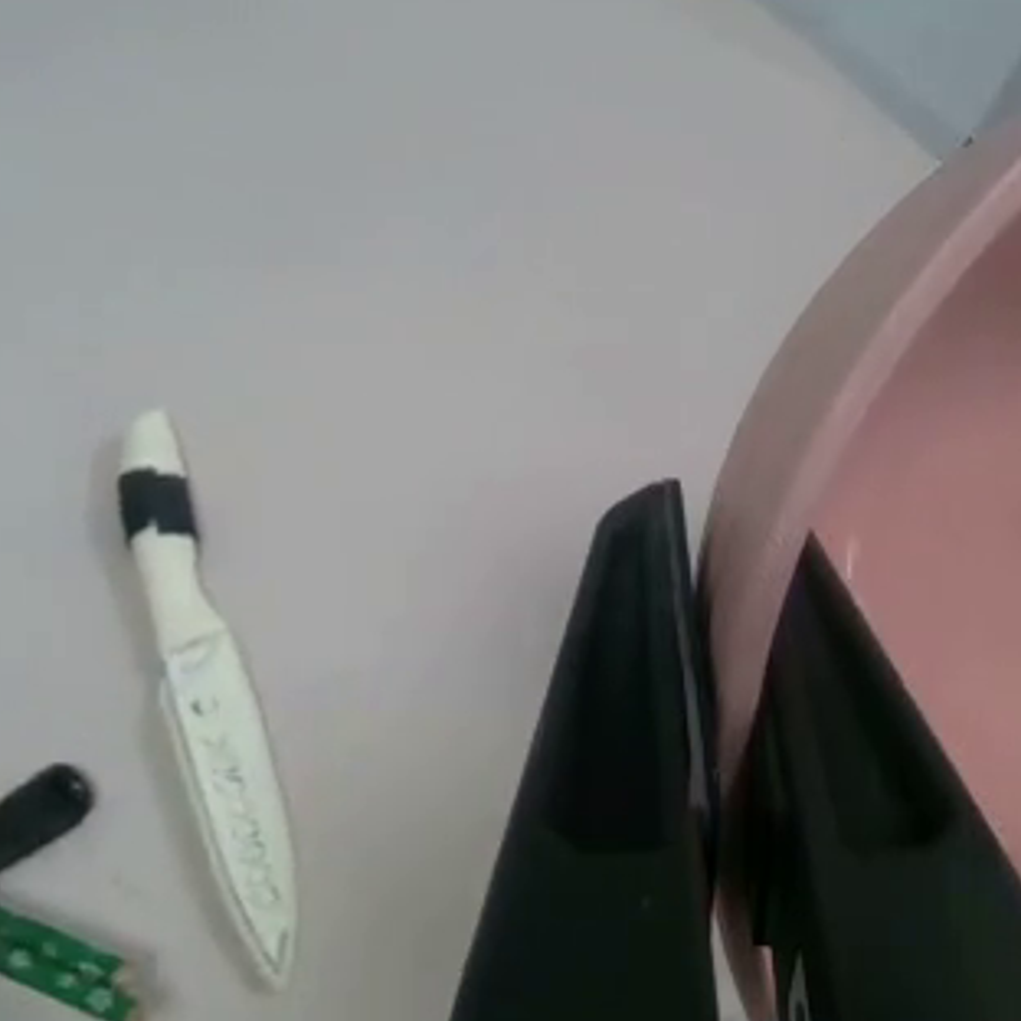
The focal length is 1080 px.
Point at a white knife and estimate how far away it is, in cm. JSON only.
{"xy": [211, 698], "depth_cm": 32.6}
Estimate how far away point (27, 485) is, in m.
0.358
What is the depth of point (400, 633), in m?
0.375
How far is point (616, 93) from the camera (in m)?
0.681
